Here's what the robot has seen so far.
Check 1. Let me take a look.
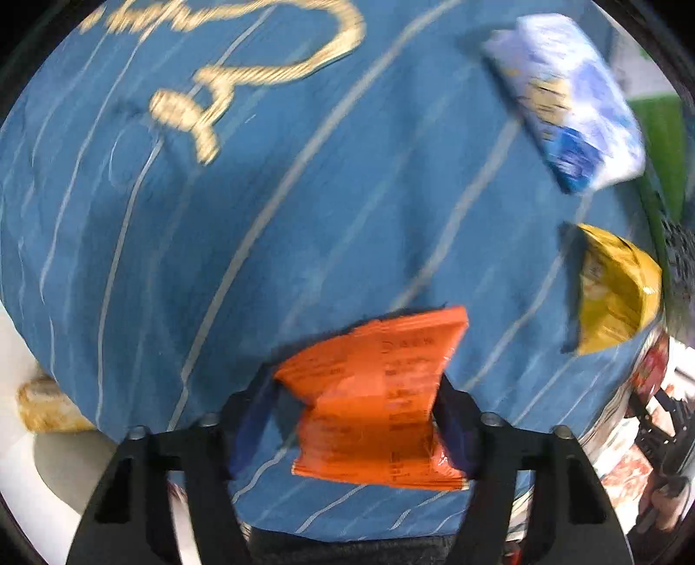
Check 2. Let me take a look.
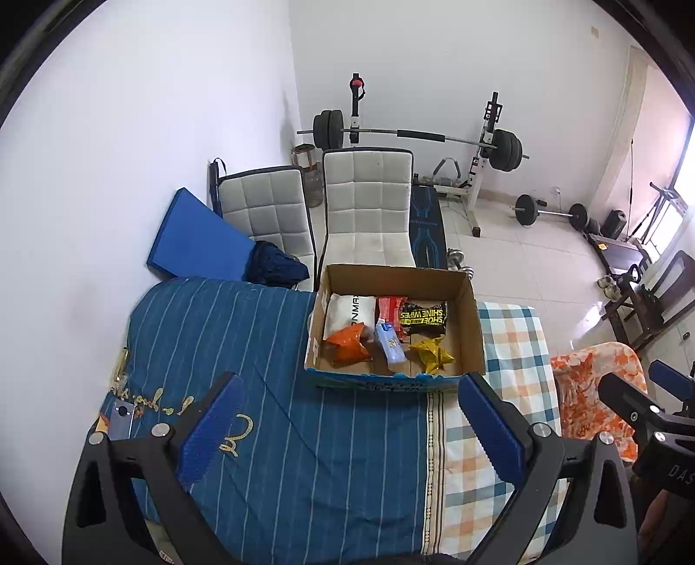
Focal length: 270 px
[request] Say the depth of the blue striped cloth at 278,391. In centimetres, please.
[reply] 53.9 cm.
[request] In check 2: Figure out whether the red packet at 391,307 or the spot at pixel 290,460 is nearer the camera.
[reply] The spot at pixel 290,460.
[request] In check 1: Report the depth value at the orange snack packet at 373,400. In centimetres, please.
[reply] 8.5 cm.
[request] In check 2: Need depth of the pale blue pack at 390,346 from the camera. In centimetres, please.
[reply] 51.5 cm.
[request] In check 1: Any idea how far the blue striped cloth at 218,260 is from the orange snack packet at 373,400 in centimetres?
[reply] 7.9 cm.
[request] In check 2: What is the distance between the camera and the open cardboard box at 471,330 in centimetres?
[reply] 53.0 cm.
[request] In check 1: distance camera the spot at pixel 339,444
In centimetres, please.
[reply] 8.9 cm.
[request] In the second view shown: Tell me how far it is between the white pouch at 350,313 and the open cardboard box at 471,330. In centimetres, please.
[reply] 26.9 cm.
